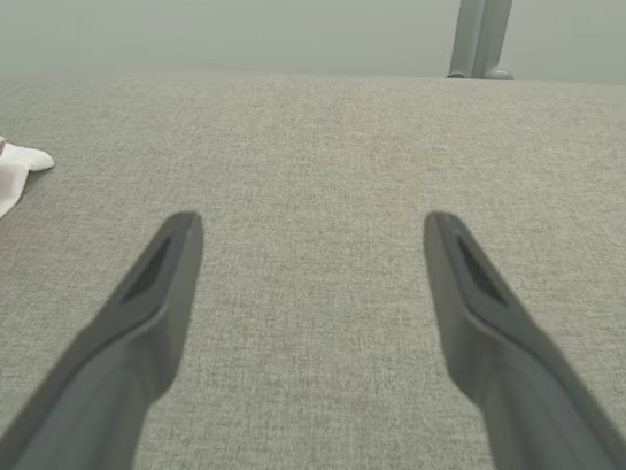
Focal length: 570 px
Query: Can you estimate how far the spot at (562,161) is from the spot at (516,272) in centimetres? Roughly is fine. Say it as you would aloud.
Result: Eleven centimetres
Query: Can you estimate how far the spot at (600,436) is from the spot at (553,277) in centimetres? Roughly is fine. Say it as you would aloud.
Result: Twenty centimetres
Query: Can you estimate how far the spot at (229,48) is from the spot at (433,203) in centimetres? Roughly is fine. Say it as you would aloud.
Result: Fifty-three centimetres
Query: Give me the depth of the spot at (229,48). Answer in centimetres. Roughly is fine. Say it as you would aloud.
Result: Seventy-three centimetres
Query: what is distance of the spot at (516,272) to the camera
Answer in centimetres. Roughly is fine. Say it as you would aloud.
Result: Twenty-five centimetres
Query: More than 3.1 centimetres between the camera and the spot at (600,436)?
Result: Yes
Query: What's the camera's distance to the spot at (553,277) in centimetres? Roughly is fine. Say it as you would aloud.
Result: Twenty-five centimetres
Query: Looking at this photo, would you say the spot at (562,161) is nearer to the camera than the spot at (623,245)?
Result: No
